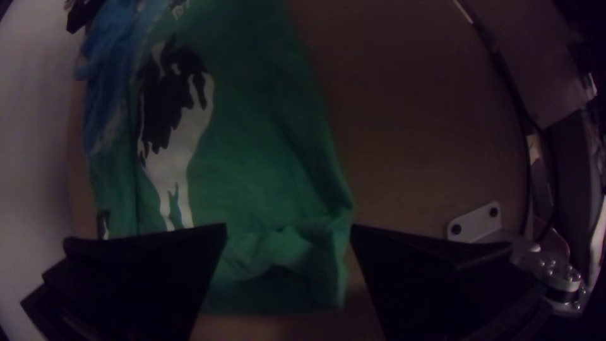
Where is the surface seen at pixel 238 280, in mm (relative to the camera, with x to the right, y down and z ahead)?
(-42, 89, 166)

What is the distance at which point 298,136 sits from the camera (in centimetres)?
15.8

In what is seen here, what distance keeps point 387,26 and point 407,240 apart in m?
0.166

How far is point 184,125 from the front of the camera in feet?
0.605

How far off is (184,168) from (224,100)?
0.072m

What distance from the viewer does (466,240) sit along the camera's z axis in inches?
4.61

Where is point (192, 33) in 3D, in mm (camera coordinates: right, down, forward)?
(-107, -159, 190)

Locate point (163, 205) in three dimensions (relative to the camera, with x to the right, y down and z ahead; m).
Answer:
(-0.130, 0.032, 0.199)

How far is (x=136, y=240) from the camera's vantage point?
0.054 metres

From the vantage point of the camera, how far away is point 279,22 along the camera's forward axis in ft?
0.531

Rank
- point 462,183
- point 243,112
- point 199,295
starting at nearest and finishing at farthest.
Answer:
point 199,295 < point 462,183 < point 243,112

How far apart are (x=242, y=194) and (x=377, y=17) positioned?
7.49 inches

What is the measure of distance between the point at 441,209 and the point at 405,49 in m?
0.125

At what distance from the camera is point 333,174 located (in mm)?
148

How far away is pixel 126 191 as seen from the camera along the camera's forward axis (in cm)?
20.9

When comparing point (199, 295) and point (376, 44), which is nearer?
point (199, 295)

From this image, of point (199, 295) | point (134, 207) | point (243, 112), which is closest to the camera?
point (199, 295)

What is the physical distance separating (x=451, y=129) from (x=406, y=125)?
0.037 metres

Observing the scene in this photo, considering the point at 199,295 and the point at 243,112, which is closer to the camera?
the point at 199,295

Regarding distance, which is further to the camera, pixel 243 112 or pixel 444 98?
pixel 243 112

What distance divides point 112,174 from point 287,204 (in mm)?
236

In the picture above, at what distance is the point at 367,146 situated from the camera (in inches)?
5.67
